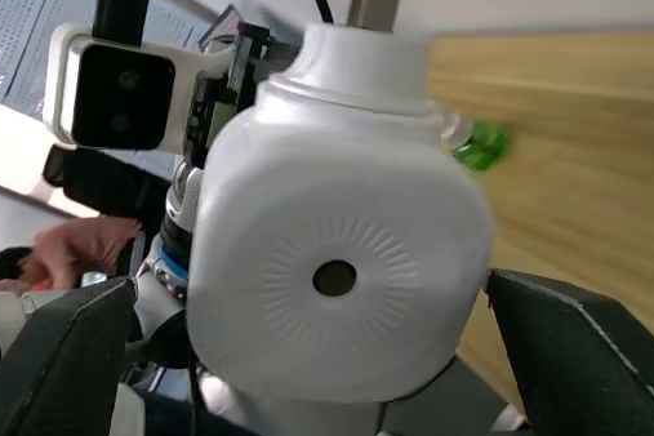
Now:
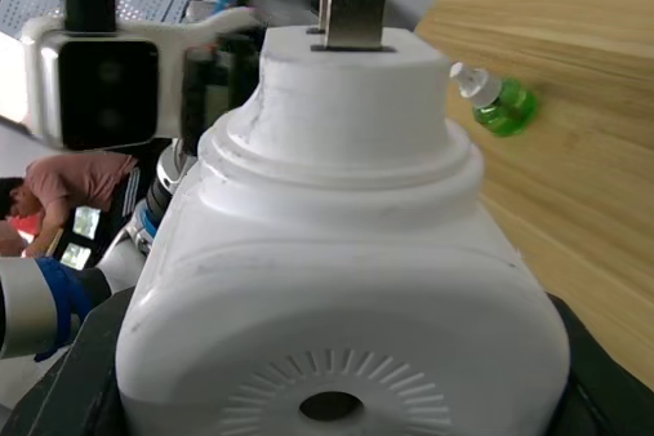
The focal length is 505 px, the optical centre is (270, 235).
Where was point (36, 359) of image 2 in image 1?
hidden
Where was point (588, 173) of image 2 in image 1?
[554, 195]
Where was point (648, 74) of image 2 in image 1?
[593, 107]
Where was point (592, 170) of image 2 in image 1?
[557, 193]
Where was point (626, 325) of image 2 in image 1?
hidden
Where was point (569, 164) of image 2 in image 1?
[537, 189]
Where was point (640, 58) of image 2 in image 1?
[585, 95]
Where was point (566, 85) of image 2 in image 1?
[528, 122]
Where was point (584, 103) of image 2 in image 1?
[545, 136]
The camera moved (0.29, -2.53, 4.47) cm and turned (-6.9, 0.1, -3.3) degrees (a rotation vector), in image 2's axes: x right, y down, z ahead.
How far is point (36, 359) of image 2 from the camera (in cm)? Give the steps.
Match in image 1: hidden, so can't triangulate
Depth by eye ≈ 32.0 cm
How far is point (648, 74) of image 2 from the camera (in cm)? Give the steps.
Match in image 1: (593, 107)
Lens distortion: too large to triangulate
Depth by eye ≈ 38.1 cm
